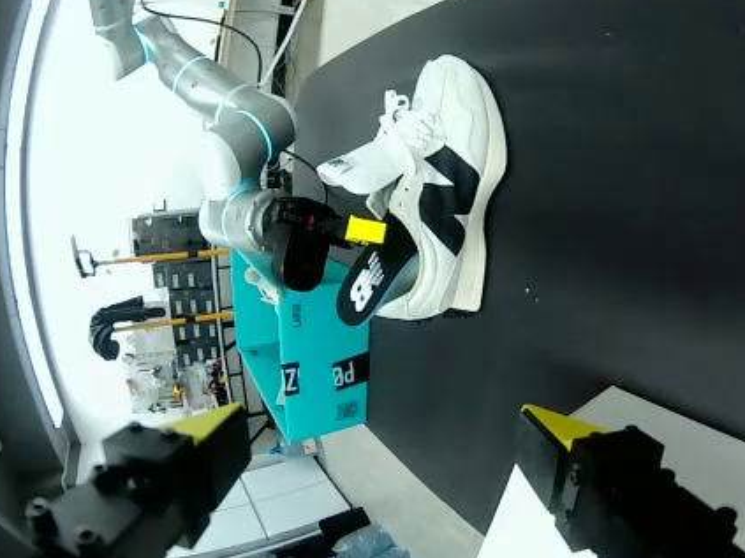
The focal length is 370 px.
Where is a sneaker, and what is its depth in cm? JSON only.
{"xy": [437, 150], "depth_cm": 33.5}
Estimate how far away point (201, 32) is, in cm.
248.4
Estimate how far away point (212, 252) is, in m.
2.432
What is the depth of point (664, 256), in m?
0.224
